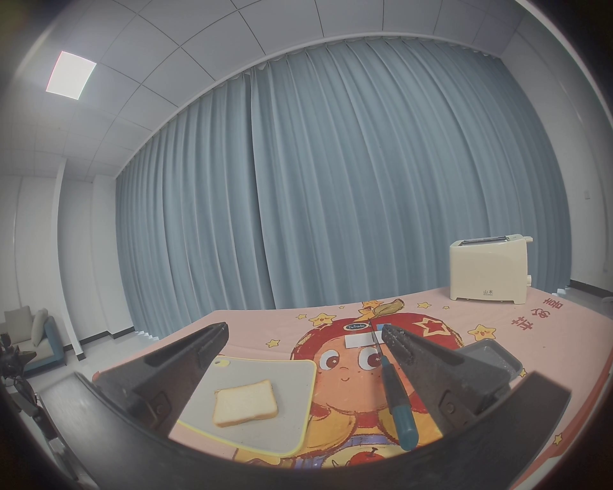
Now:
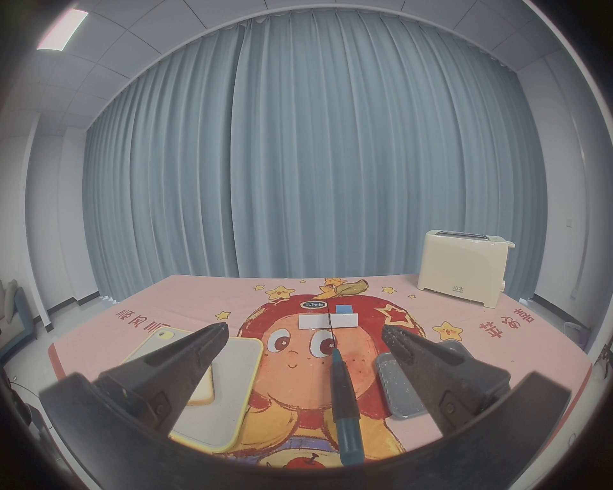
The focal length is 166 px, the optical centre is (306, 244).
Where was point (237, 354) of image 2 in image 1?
[293, 374]
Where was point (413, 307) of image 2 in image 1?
[449, 317]
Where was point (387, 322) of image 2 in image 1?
[425, 333]
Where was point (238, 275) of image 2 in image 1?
[274, 306]
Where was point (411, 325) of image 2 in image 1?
[447, 333]
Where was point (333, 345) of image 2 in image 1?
[379, 359]
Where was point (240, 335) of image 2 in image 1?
[293, 358]
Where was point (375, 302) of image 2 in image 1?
[413, 317]
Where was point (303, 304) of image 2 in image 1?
[346, 327]
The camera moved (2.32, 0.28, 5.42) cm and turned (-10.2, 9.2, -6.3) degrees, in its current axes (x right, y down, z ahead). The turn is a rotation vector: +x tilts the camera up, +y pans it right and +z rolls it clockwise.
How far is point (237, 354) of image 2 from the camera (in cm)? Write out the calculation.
Match in image 1: (293, 374)
Lens distortion: too large to triangulate
Depth ≈ 23.1 cm
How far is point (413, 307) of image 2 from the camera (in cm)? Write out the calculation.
Match in image 1: (449, 317)
Lens distortion: too large to triangulate
Depth ≈ 32.5 cm
